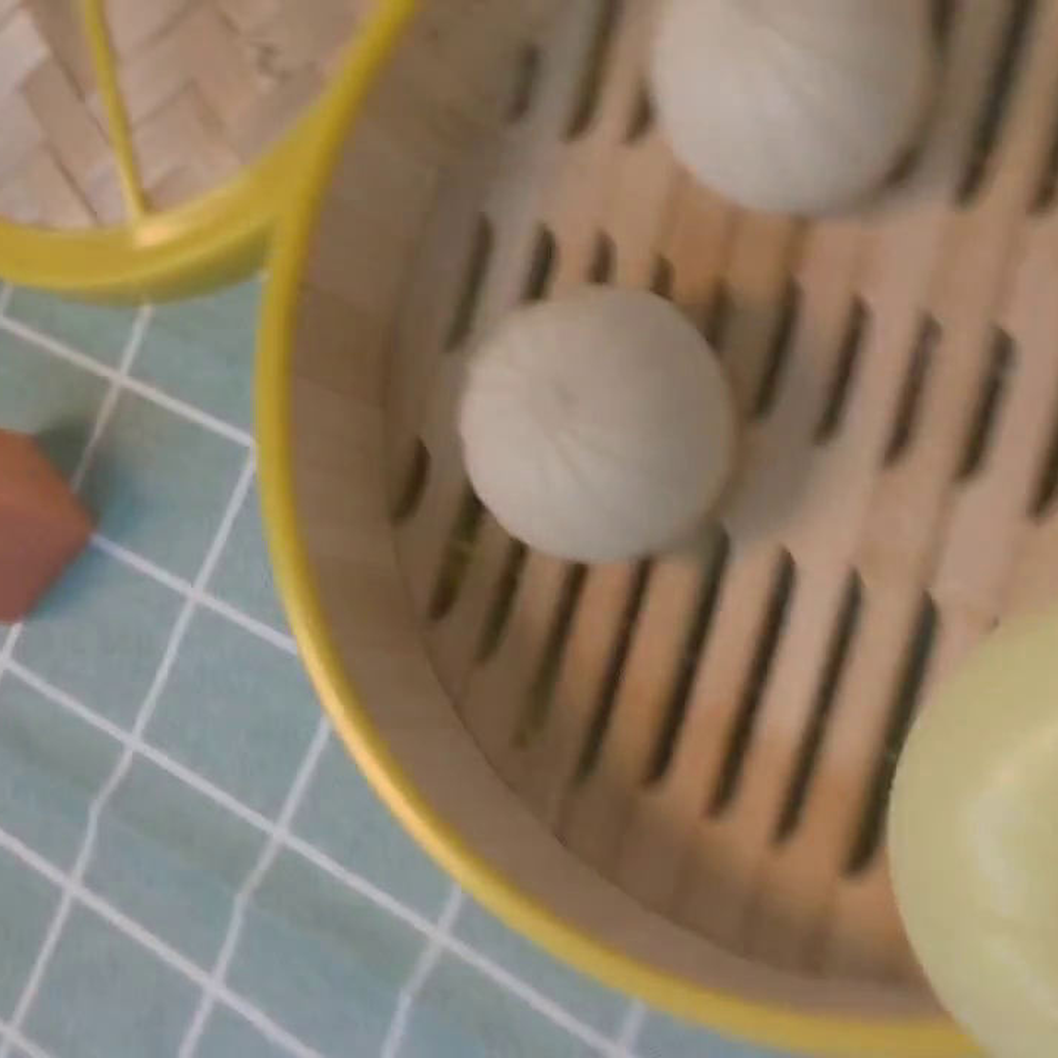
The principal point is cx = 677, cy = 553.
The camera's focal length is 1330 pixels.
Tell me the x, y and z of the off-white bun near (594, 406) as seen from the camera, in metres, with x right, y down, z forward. (-0.014, -0.026, 0.231)
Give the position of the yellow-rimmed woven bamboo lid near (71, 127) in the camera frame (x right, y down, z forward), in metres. (-0.157, -0.110, 0.347)
